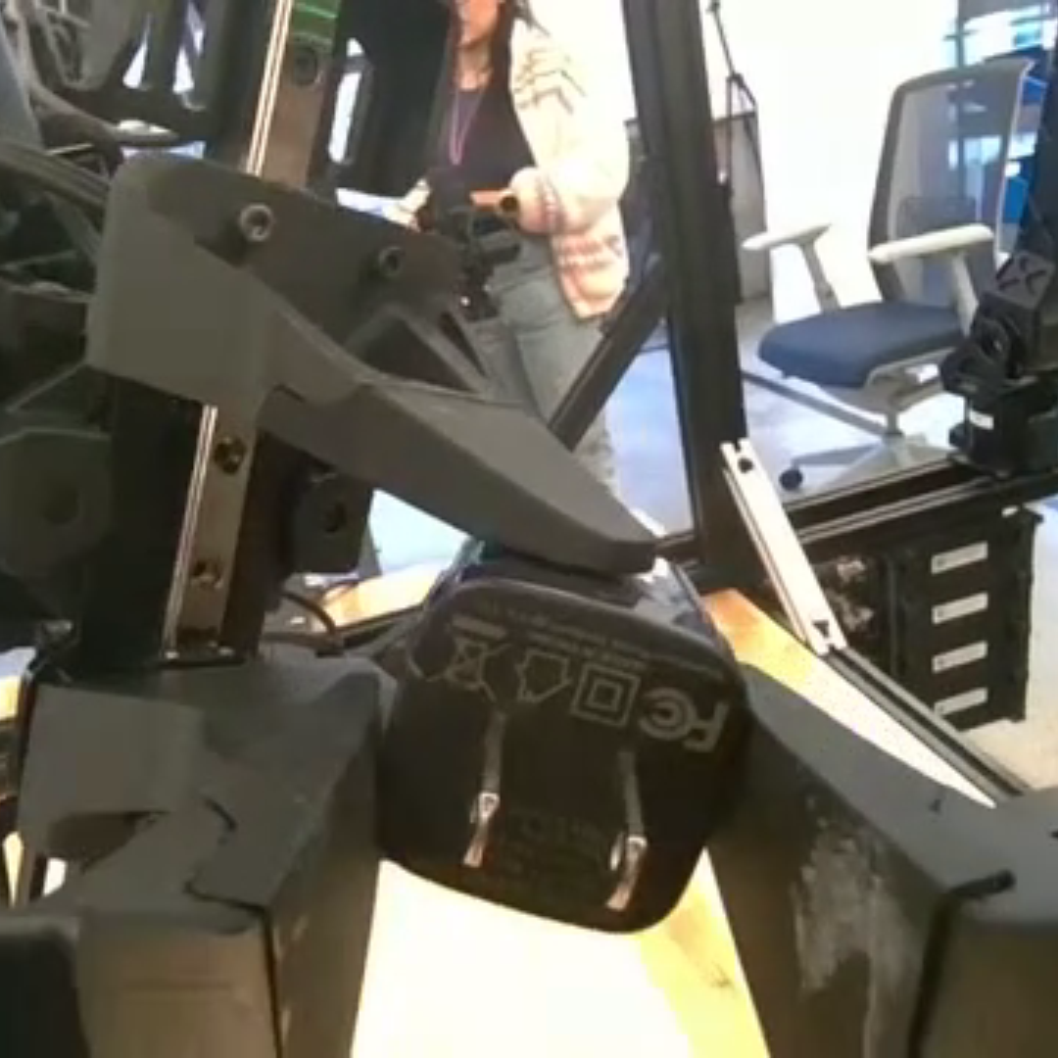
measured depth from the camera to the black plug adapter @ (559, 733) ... 4 inches
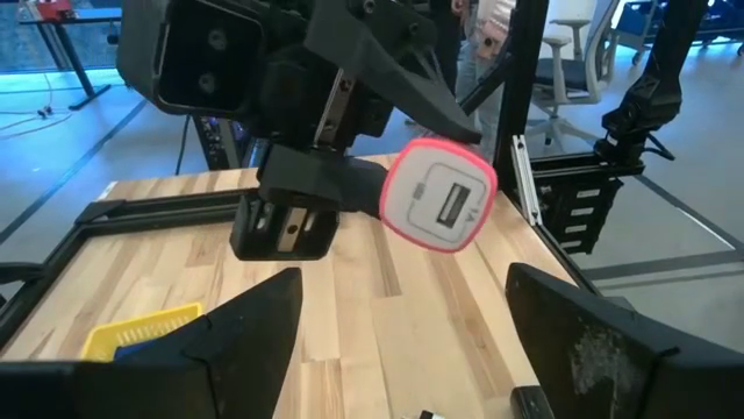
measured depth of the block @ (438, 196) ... 4 inches
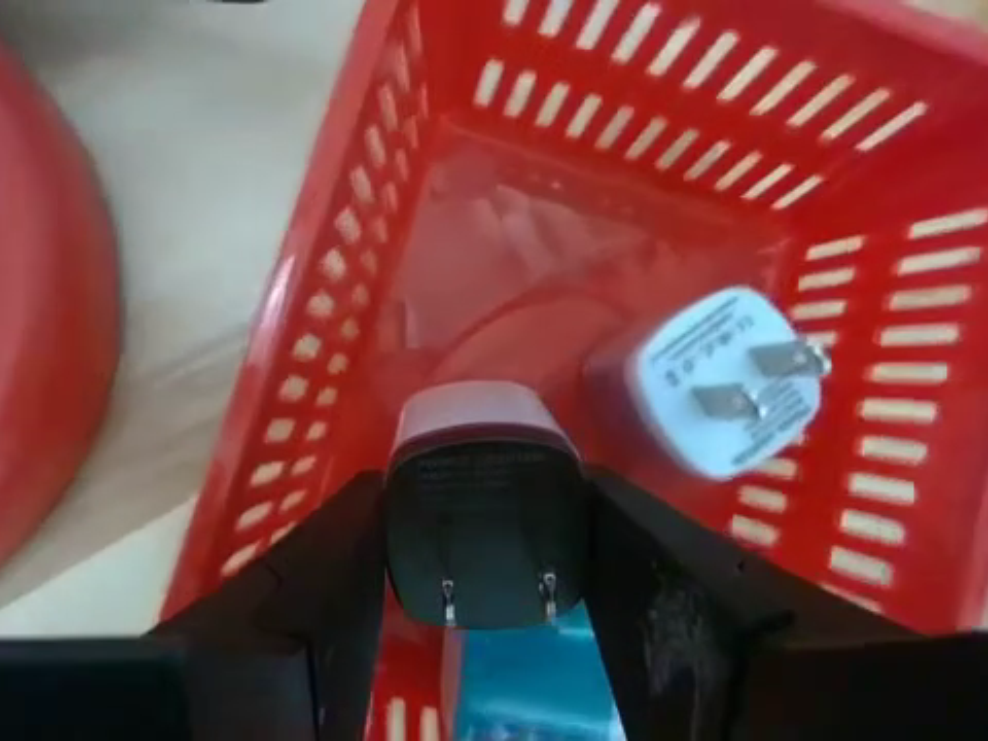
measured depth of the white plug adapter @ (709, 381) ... 5 inches
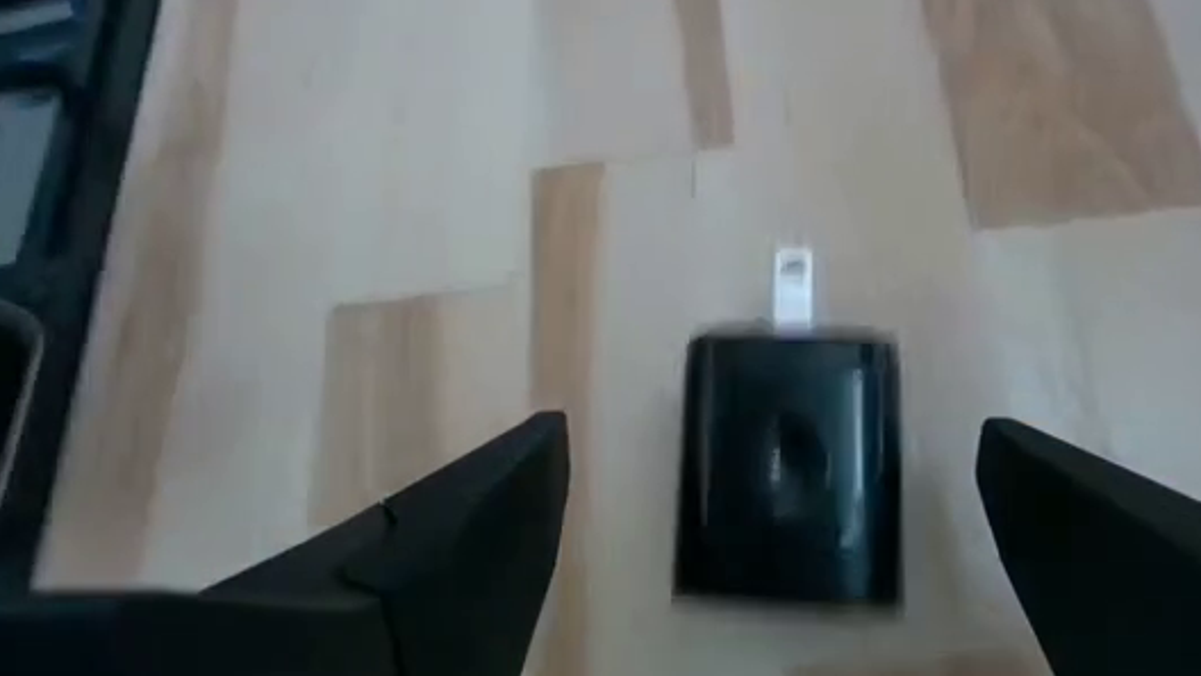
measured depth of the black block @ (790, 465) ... 4 inches
